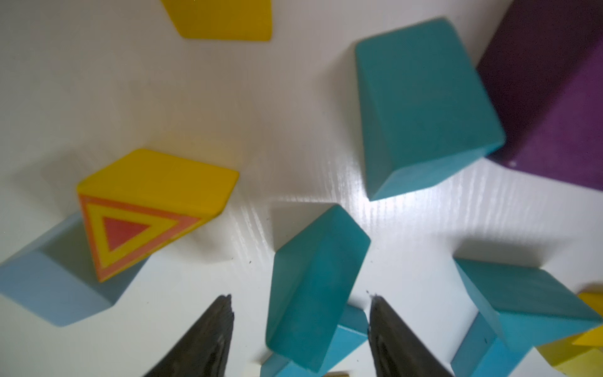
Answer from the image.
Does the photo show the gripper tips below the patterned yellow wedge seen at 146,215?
Yep.
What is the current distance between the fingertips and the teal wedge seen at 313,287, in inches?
Estimated at 0.8 in.
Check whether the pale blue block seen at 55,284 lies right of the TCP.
Nope
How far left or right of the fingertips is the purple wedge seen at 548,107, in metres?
Should be 0.060 m right.
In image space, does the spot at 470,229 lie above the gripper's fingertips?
Yep.
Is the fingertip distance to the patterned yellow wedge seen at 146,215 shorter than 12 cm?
Yep
